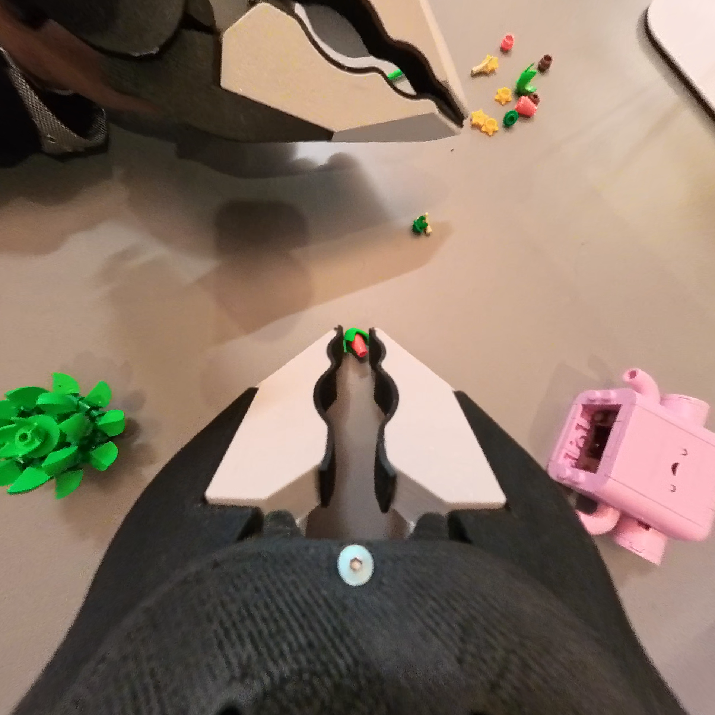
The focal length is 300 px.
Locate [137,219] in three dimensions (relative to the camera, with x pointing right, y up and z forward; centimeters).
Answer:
(-11.9, 7.5, 16.3)

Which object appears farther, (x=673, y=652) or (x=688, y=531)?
(x=673, y=652)

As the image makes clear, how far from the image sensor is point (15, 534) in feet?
0.45

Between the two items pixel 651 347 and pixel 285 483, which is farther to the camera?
pixel 651 347

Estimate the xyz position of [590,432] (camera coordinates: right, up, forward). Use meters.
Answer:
(0.115, -0.037, 0.149)

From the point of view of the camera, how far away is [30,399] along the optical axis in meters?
0.11

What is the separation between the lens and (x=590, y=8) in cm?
20.0

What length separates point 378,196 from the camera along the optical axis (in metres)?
0.17

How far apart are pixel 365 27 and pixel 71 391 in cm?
18.4

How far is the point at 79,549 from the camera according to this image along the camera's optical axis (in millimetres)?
137

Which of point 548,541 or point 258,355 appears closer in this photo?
point 548,541

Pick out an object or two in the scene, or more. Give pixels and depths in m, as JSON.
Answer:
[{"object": "green leafy lego plant", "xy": [50, 433], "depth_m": 0.114}]

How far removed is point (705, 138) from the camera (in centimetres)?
18.8

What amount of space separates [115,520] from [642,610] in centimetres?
25.3

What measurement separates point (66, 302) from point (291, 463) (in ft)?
0.55

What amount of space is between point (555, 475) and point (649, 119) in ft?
0.75

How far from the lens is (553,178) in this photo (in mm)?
179

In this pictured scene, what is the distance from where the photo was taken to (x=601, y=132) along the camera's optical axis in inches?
7.30
